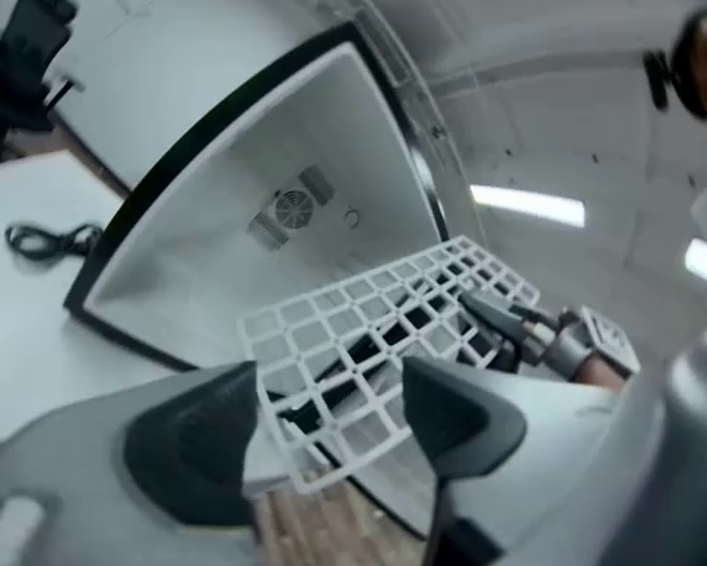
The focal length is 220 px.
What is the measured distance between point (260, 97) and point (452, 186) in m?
3.605

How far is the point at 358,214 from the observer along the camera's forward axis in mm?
512

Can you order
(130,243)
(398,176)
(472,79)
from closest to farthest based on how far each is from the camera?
(130,243), (398,176), (472,79)

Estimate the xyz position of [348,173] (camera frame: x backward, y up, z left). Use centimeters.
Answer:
(-41.3, 22.2, 0.7)

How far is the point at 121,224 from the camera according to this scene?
0.129m

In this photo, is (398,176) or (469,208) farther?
(469,208)

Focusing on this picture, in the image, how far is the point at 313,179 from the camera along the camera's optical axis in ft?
1.336

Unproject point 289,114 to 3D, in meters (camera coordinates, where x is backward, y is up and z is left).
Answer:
(-0.315, 0.301, 0.107)

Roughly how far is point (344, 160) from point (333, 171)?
0.167ft

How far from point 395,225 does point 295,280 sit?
0.260 meters

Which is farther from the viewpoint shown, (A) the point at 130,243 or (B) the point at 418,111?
(B) the point at 418,111

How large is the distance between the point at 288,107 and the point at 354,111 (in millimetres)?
157

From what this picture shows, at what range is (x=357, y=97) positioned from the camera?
0.215m

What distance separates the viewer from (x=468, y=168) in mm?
2734

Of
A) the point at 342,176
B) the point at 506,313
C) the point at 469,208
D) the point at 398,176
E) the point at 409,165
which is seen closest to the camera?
the point at 506,313

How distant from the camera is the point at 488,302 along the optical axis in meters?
0.224

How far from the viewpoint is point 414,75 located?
5.229 ft

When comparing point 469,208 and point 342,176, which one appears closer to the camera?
point 342,176

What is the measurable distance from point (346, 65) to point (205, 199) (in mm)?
308

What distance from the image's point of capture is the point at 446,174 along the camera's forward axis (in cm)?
294.5

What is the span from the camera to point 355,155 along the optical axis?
1.107 ft

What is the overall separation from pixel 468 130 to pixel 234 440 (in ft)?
10.625

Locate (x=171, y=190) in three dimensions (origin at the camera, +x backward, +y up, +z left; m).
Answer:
(-0.140, 0.077, 0.155)
